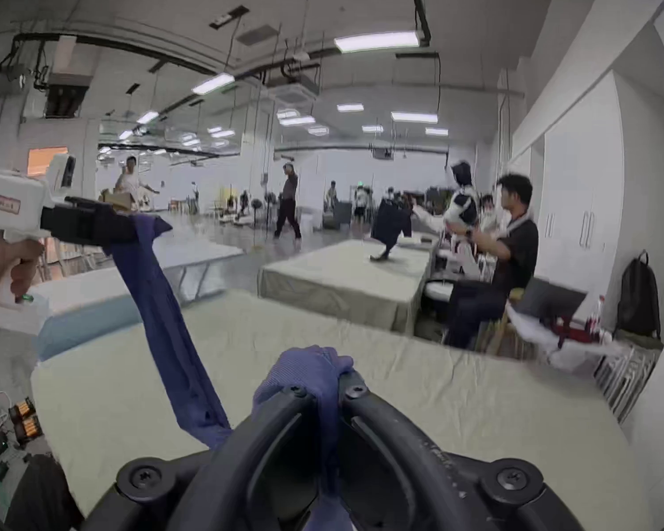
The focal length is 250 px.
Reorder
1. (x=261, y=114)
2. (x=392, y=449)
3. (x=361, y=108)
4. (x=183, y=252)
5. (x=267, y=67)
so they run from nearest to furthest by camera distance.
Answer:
(x=392, y=449) < (x=183, y=252) < (x=267, y=67) < (x=361, y=108) < (x=261, y=114)

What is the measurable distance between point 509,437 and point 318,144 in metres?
8.774

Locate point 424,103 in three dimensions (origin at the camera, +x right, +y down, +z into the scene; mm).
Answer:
(2606, -4599, 5858)

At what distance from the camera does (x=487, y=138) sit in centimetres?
584.4

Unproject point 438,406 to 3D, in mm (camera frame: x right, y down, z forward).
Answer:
(319, 426, 639)

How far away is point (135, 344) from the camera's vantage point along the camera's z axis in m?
0.735

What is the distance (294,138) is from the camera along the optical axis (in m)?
8.017

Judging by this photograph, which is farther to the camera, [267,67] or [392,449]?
[267,67]

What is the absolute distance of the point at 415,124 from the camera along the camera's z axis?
6483 mm

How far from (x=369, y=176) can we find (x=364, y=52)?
3.696 metres

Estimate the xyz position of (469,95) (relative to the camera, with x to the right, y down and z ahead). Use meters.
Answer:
(3.588, -4.492, 4.959)

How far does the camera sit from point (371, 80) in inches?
214.88

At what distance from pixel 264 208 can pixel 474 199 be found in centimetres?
637.4

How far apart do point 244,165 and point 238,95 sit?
270.6 centimetres

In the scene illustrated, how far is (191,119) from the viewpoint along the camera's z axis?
739.7 centimetres

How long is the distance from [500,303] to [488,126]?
7209 mm

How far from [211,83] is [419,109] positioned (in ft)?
18.325

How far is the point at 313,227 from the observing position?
7425mm

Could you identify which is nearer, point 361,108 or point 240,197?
point 361,108

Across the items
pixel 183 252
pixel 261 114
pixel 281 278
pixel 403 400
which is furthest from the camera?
pixel 261 114

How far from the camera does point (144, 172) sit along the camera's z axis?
669.9 centimetres

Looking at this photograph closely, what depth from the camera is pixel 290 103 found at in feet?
15.979
